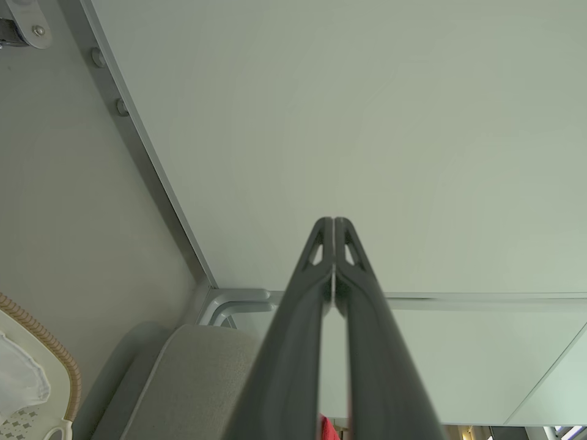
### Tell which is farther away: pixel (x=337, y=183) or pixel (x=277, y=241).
pixel (x=277, y=241)

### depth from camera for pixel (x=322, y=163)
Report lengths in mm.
613

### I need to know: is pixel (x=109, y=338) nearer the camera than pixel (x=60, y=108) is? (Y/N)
N.

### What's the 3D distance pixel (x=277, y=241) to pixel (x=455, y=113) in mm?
490

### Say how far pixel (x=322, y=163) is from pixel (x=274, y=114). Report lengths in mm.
136

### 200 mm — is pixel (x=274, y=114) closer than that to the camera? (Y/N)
N.

